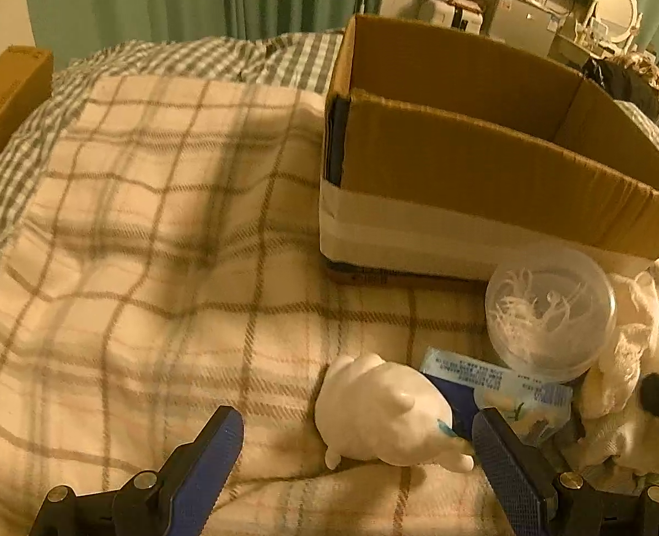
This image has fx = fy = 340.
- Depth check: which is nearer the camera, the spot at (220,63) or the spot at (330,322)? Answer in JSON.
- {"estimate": "spot at (330,322)"}
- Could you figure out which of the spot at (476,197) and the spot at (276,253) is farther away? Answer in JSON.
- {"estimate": "spot at (276,253)"}
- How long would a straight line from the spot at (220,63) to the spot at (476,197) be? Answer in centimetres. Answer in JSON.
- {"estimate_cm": 36.2}
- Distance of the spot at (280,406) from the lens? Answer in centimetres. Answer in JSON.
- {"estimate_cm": 14.4}
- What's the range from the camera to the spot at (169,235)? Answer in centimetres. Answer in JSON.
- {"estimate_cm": 22.0}
